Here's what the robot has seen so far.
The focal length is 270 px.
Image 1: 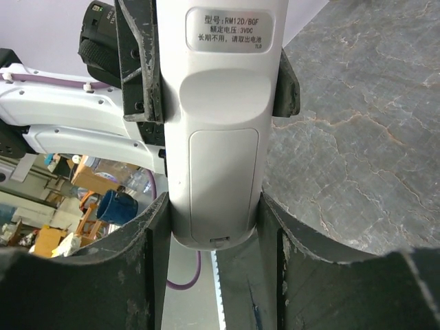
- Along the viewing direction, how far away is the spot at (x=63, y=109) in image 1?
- 30.7 centimetres from the camera.
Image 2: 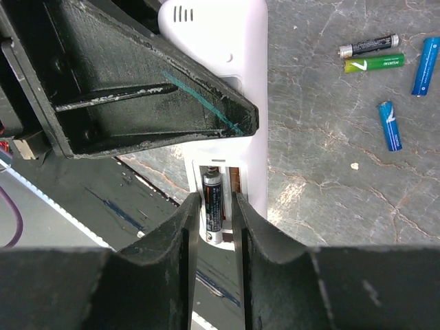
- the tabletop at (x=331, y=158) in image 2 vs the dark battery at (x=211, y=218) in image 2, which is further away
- Farther: the tabletop
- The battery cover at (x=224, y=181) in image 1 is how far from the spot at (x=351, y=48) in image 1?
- 40.1 centimetres or so.
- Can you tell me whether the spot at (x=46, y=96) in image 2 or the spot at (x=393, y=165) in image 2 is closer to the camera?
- The spot at (x=46, y=96) in image 2, I think.
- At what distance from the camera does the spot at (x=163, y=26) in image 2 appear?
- 10.5 centimetres from the camera.
